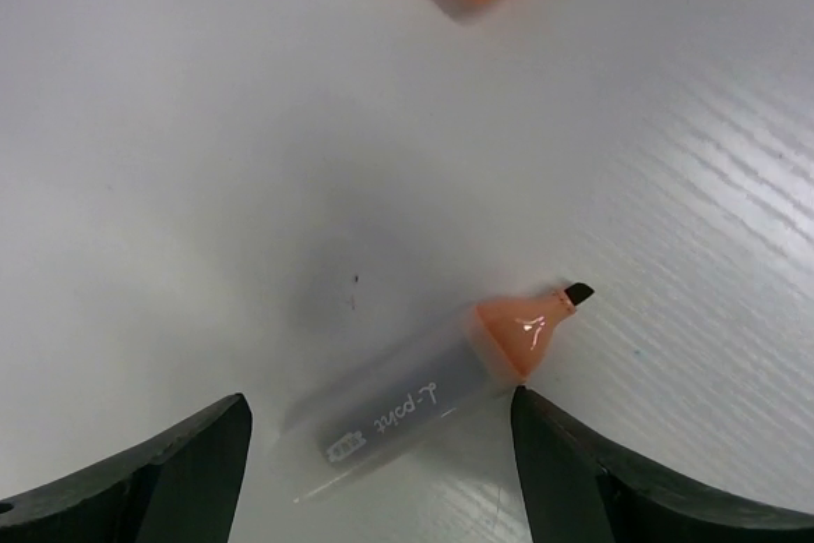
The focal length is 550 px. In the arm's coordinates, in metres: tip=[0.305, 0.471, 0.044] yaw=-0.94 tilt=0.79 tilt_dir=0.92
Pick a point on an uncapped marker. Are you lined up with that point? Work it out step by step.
Uncapped marker: pixel (416, 395)
Spot straight below the gripper: (389, 396)
Gap right in the picture ≈ 0.008 m
Gap up in the picture ≈ 0.001 m
Picture right, in the arm's axes = (cos(yaw), sin(yaw)) = (cos(-0.94), sin(-0.94)) = (0.590, -0.808)
Picture up, in the arm's axes = (-sin(yaw), cos(yaw)) = (0.808, 0.590)
Move = gap right * picture right + gap up * picture up = 0.008 * (0.590, -0.808) + 0.001 * (0.808, 0.590) = (0.006, -0.006) m
Target = tip + move = (0.305, 0.471) + (0.006, -0.006) = (0.311, 0.465) m
Length of the move = sqrt(0.006^2 + (-0.006)^2) = 0.008 m
Lined up (within 0.02 m)? 0.008 < 0.02, so yes
